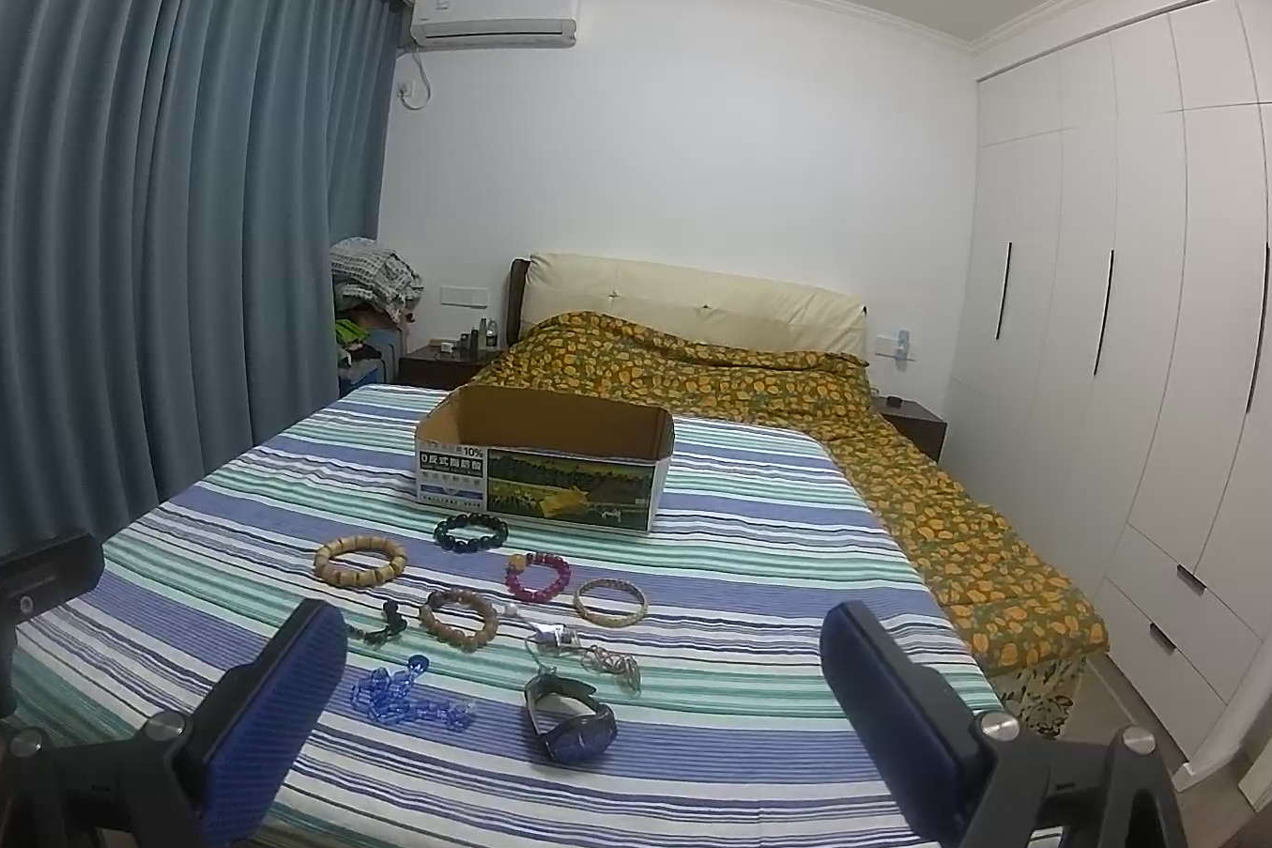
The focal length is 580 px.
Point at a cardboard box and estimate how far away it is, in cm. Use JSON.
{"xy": [526, 454], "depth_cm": 61.7}
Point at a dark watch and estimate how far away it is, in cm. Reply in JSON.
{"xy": [568, 737], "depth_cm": 31.4}
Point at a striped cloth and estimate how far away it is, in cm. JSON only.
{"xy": [734, 814], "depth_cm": 28.4}
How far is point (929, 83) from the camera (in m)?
2.243
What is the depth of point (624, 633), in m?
0.461
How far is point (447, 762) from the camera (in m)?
0.311
